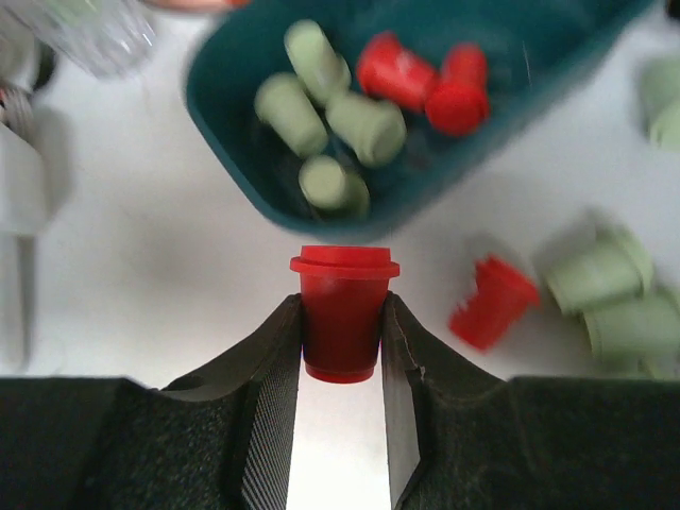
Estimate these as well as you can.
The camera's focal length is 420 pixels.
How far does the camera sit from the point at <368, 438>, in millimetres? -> The point at <368, 438> sits about 221 mm away.
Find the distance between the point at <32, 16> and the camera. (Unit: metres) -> Estimated at 0.273 m.
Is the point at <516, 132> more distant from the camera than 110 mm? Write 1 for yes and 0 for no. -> 1
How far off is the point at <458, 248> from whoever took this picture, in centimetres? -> Its depth is about 23.9 cm.
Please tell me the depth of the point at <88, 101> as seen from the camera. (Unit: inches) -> Roughly 13.2 in.
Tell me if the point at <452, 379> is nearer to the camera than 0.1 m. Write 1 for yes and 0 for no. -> 1
